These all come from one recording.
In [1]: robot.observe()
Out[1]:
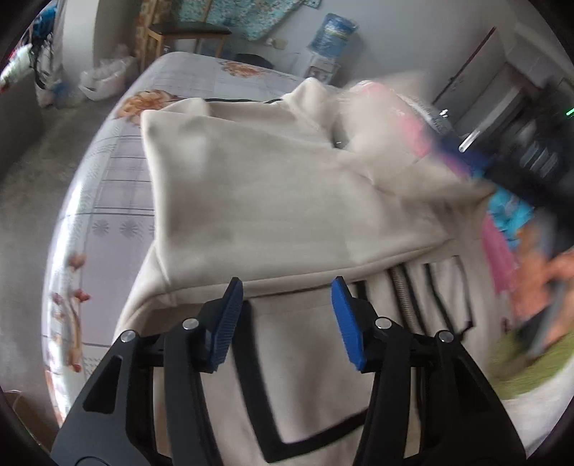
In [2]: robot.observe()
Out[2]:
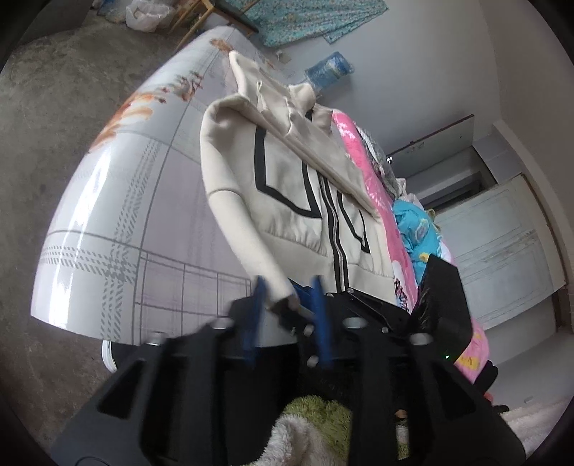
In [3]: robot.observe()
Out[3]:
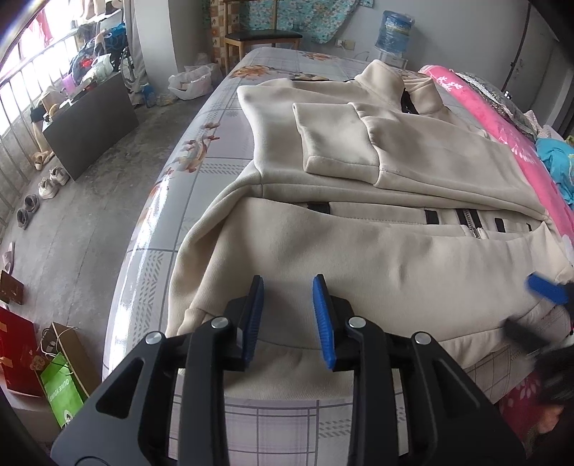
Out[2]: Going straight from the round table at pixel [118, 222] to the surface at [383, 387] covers 16.4 cm.
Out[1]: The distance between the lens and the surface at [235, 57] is 114.9 cm.
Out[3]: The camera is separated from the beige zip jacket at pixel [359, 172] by 17.6 cm.
